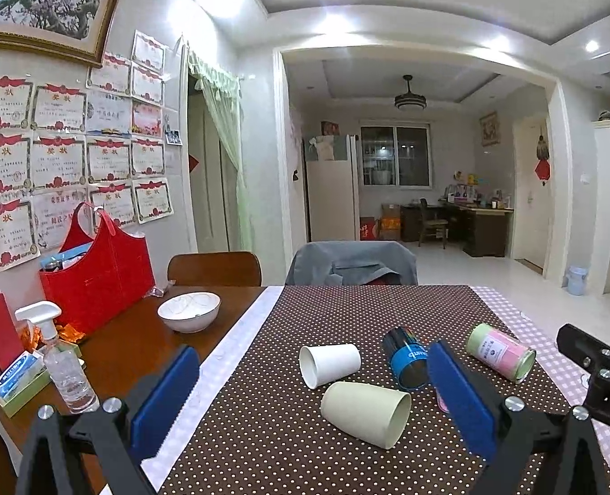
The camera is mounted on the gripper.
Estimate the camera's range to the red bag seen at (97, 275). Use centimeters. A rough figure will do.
65 centimeters.
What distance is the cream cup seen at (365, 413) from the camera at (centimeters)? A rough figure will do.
28 centimeters.
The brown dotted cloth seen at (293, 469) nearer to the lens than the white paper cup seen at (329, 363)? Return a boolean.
True
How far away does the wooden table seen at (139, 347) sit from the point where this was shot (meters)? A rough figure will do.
0.54 meters.
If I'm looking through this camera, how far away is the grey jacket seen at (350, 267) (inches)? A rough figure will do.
43 inches.
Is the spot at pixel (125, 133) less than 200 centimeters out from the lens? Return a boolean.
True
